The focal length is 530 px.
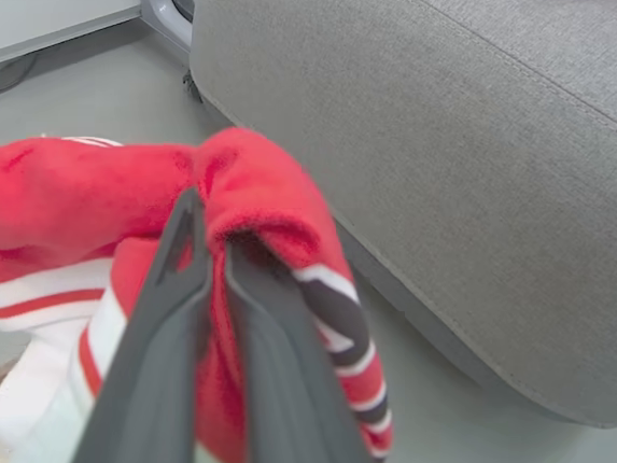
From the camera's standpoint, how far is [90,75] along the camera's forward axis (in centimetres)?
76.1

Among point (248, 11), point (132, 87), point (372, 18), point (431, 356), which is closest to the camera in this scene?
point (372, 18)

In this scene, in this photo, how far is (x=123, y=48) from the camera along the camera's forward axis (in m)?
0.816

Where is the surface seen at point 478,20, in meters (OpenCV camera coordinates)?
(0.121, -0.150, 0.377)

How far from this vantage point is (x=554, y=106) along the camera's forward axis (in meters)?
0.353

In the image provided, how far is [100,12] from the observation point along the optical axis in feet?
2.370

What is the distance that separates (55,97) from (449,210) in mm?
589

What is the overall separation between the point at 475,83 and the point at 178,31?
1.802ft

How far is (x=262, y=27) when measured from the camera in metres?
0.483

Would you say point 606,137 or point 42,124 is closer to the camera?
point 606,137

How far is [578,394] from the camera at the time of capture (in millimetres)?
427

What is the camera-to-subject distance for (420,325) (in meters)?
0.533

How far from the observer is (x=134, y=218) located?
11.2 cm

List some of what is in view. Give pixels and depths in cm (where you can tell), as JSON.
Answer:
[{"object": "grey seat", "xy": [514, 118], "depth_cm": 36.5}, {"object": "striped red garment", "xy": [61, 197]}]

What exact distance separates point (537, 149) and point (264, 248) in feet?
1.056

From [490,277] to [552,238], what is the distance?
63 mm

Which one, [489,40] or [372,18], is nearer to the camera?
[489,40]

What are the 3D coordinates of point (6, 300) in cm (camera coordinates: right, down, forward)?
(-7.9, 1.9, 13.1)
